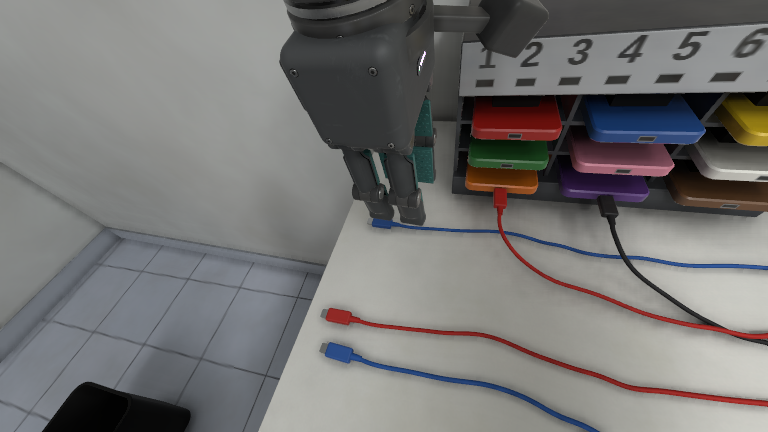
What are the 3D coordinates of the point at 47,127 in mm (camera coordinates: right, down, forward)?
(-968, -255, 780)

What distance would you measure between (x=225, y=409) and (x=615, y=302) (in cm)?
113.4

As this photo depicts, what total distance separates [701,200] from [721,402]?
0.524ft

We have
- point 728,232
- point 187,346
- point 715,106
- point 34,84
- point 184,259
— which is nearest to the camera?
point 715,106

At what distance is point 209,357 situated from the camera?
1009 mm

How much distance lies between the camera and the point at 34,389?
103.4 centimetres

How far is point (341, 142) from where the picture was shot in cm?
15.5

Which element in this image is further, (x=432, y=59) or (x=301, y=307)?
(x=301, y=307)

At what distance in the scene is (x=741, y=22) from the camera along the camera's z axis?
0.164 meters

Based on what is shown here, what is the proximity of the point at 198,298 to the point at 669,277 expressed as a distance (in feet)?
4.724

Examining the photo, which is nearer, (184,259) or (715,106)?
(715,106)

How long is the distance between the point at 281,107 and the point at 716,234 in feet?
2.009

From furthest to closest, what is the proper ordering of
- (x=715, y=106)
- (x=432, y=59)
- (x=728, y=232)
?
(x=728, y=232)
(x=715, y=106)
(x=432, y=59)

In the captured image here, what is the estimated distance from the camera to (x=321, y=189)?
68.6cm

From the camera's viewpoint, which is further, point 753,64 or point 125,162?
point 125,162

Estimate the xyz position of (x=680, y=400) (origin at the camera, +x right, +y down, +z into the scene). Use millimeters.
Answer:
(210, 131, 192)

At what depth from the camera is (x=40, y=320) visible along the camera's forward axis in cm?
122.1

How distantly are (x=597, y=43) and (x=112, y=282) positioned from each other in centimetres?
187.5

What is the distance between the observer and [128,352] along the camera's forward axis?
106.9cm

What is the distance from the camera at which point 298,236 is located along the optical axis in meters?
0.936

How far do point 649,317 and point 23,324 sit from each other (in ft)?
6.739

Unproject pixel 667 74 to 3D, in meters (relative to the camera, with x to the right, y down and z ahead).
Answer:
(0.200, -0.100, 0.191)

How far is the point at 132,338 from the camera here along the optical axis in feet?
3.619
